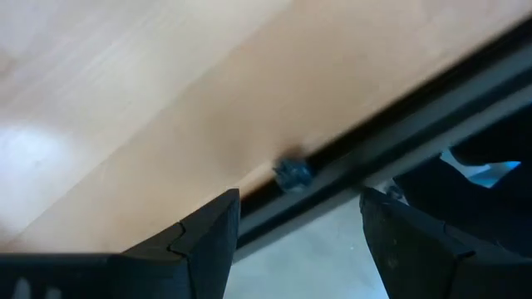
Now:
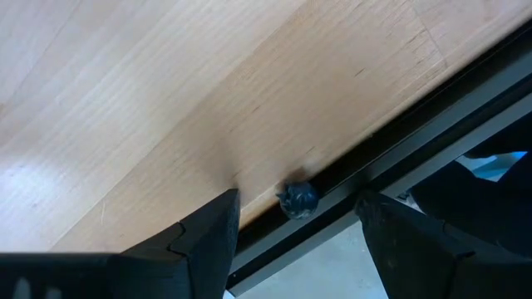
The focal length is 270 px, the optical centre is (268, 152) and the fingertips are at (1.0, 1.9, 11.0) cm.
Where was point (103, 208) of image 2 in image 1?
[103, 172]
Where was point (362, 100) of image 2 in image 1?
[363, 83]
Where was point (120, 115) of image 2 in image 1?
[128, 79]
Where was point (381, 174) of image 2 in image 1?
[373, 157]
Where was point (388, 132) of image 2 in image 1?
[385, 117]
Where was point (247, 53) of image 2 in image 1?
[254, 26]
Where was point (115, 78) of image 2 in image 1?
[125, 43]
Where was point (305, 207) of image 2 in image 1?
[300, 182]
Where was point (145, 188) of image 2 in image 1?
[145, 155]
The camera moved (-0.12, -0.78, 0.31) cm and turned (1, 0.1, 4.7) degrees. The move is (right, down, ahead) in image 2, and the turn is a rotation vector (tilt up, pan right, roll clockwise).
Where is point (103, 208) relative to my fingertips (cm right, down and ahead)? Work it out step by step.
In image 1: (103, 172)
Lens distortion: small
Corrected for the turn = (103, 172) rotated by (-1, -0.1, -4.7) degrees = (104, 190)
Parallax in y = 190 - 208 = -18 px
Pixels from centre = 190 - 152 = 38 px
Depth = (focal length × move down - pixels from centre × move ahead) / parallax = (270 × (-0.78) - 38 × 0.31) / (-18) = (-210.6 - 11.78) / (-18) = -222.38 / (-18) = 12.4 cm
Right of the camera = (x - centre x) × depth / focal length = (103 - 268) × 12.4 / 270 = -7.6 cm
Down from the camera = (y - centre y) × depth / focal length = (208 - 152) × 12.4 / 270 = 2.6 cm
From the fingertips = (right, down, depth) - fingertips = (-7.6, 2.6, 12.4) - (1.0, 1.9, 11.0) = (-8.6, 0.7, 1.4) cm
If I closed now, would that point be between the fingertips? no
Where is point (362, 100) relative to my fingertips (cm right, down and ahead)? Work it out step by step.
In image 1: (363, 83)
Lens distortion: small
Corrected for the turn = (363, 83) rotated by (-1, -0.1, -4.7) degrees = (356, 81)
Parallax in y = 81 - 100 = -19 px
Pixels from centre = 81 - 152 = -71 px
Depth = (focal length × move down - pixels from centre × move ahead) / parallax = (270 × (-0.78) - (-71) × 0.31) / (-19) = (-210.6 - (-22.01)) / (-19) = -188.59 / (-19) = 9.9 cm
Right of the camera = (x - centre x) × depth / focal length = (362 - 268) × 9.9 / 270 = 3.4 cm
Down from the camera = (y - centre y) × depth / focal length = (100 - 152) × 9.9 / 270 = -1.9 cm
From the fingertips = (right, down, depth) - fingertips = (3.4, -1.9, 9.9) - (1.0, 1.9, 11.0) = (2.4, -3.8, -1.1) cm
If I closed now, would that point be between the fingertips? no
